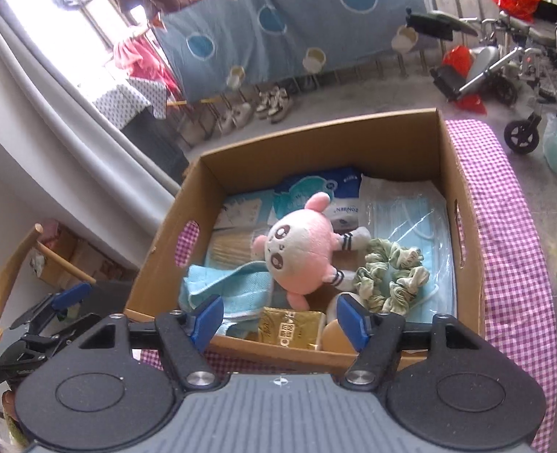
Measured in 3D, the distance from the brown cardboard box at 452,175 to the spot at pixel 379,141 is 11.1 centimeters.
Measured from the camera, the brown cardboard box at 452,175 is 24.6 centimeters away.
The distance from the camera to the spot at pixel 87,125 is 92.6 centimeters.
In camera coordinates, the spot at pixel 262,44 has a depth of 143.8 centimeters.
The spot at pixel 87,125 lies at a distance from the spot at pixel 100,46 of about 139.1 centimeters.
